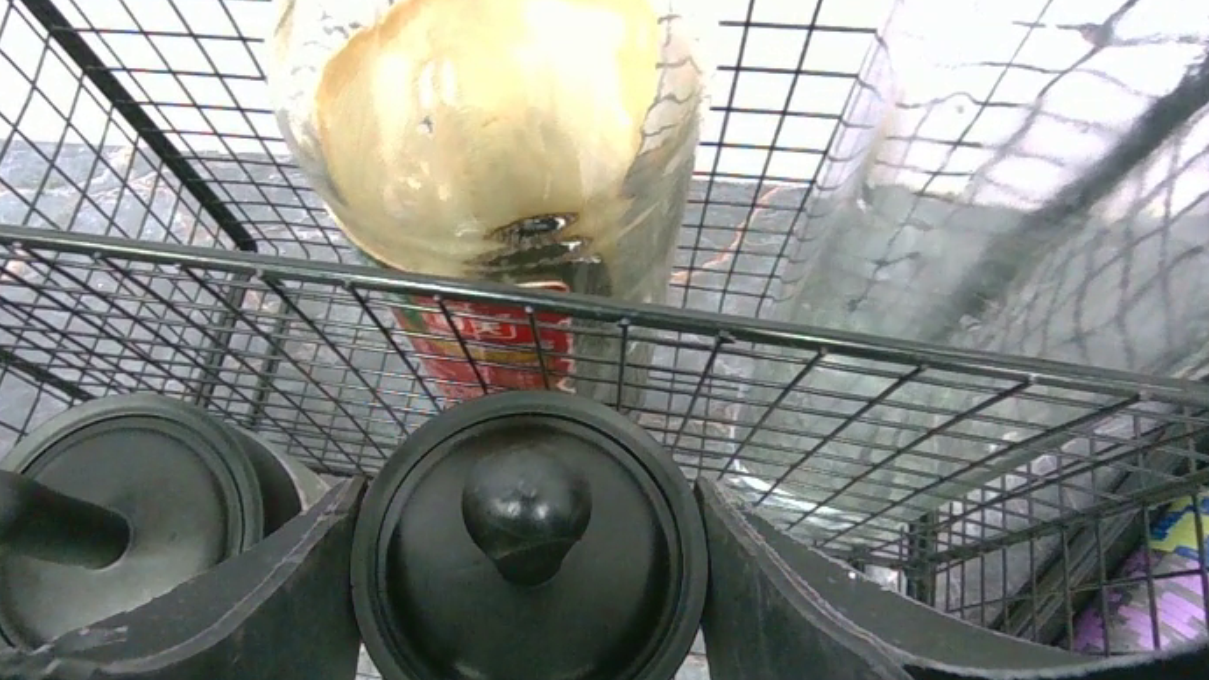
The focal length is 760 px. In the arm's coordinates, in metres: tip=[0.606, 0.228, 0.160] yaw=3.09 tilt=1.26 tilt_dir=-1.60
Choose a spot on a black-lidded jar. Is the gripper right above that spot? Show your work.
Black-lidded jar: at (524, 572)
Going straight down, the gripper lands at: (535, 494)
Offset right in the picture ≈ 0.001 m
Offset up in the picture ≈ -0.020 m
Picture right, in the arm's axes = (cos(yaw), sin(yaw)) = (cos(3.09), sin(3.09)) = (-0.999, 0.052)
Picture up, in the arm's axes = (-sin(yaw), cos(yaw)) = (-0.052, -0.999)
Move = offset right × picture right + offset up × picture up = 0.001 × (-0.999, 0.052) + (-0.020) × (-0.052, -0.999) = (0.000, 0.020) m
Target = tip + move = (0.606, 0.228) + (0.000, 0.020) = (0.606, 0.248) m
Length of the move = √(0.000² + 0.020²) = 0.02000 m
Lined up (within 0.02 m)? 0.02000 ≥ 0.02, so no
